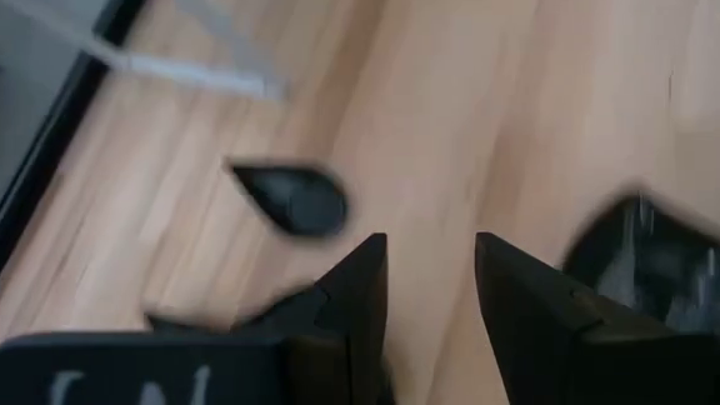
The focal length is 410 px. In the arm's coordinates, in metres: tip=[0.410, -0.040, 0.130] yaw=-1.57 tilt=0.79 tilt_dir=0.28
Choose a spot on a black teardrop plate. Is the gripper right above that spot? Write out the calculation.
Black teardrop plate: pixel (291, 196)
Spot straight below the gripper: (479, 307)
Offset right in the image: about -0.113 m
Offset up in the image: about 0.071 m
Image right, in the arm's axes = (cos(yaw), sin(yaw)) = (cos(-1.57), sin(-1.57)) = (0.001, -1.000)
Image up, in the arm's axes = (-sin(yaw), cos(yaw)) = (1.000, 0.001)
Move = offset right * image right + offset up * image up = -0.113 * (0.001, -1.000) + 0.071 * (1.000, 0.001) = (0.071, 0.113) m
Target = tip + move = (0.410, -0.040) + (0.071, 0.113) = (0.481, 0.073) m
Length of the move = sqrt(0.071^2 + 0.113^2) = 0.133 m
Lined up (within 0.02 m)? 0.133 >= 0.02, so no
